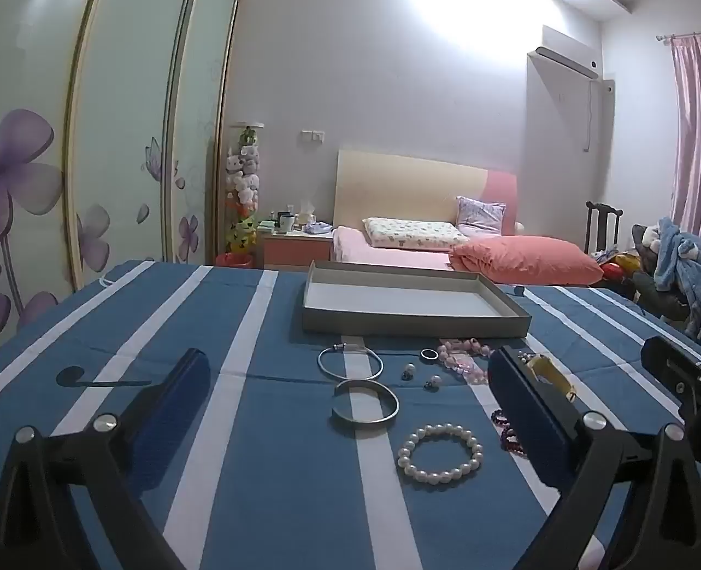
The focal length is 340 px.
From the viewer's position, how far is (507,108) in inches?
90.05

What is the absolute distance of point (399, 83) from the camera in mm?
2168

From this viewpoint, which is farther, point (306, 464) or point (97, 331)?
point (97, 331)

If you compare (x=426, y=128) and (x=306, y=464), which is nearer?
(x=306, y=464)

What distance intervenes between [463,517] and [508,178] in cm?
274.3

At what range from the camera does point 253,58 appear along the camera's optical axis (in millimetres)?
1987

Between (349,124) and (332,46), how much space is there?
637 millimetres

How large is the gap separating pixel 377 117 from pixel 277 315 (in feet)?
7.247

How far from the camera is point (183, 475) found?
19.4 cm

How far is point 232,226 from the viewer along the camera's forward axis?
7.442ft

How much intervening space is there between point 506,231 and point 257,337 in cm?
256.0

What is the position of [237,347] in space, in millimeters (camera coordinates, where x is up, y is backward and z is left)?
(-74, -370, 131)

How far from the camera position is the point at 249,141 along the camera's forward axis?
204.5 centimetres

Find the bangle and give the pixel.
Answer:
[366, 404]

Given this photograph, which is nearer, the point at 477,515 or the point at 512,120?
the point at 477,515

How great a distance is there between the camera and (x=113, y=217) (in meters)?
1.021

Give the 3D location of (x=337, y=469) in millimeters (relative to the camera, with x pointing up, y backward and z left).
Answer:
(-140, -228, 9)

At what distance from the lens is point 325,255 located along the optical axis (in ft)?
7.184
